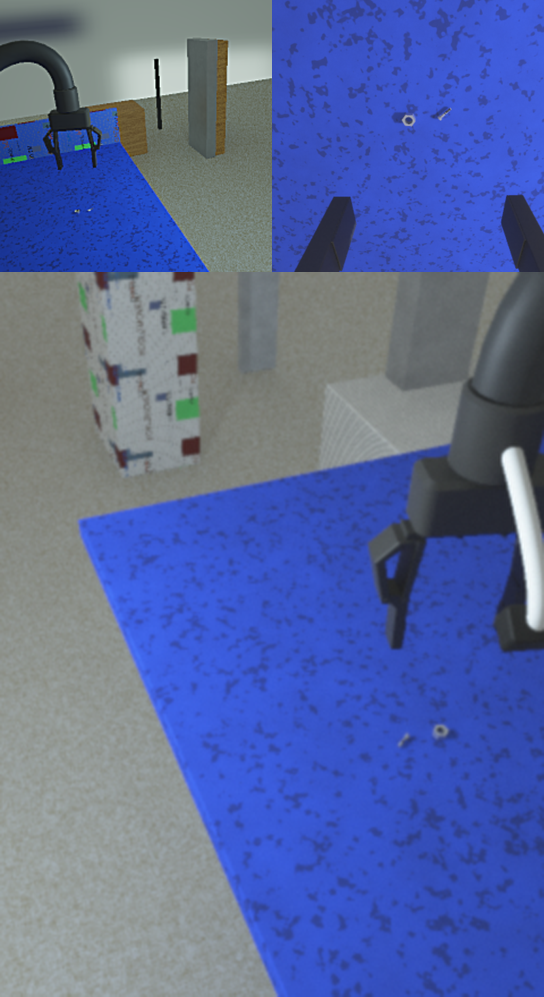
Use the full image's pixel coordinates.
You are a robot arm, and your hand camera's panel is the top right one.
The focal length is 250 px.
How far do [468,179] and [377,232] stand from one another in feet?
0.54

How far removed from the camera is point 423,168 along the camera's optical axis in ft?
1.01

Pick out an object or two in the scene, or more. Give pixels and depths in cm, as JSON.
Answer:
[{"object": "bolt", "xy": [443, 114], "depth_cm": 26.5}, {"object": "nut", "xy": [406, 121], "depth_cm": 27.4}]

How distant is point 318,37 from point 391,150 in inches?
5.48

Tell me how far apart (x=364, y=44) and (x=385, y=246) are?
0.30 meters

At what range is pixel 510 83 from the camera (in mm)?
247

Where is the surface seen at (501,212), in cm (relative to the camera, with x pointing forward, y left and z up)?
(33.6, -13.3, -10.8)

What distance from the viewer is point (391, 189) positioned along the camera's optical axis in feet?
1.08

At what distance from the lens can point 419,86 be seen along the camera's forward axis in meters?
0.26

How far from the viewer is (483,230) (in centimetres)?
35.6

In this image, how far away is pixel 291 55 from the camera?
0.828 ft

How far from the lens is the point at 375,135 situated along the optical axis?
0.29 metres

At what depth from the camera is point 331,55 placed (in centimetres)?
24.9

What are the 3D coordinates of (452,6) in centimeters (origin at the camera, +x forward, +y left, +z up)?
(21.8, -4.0, 11.6)
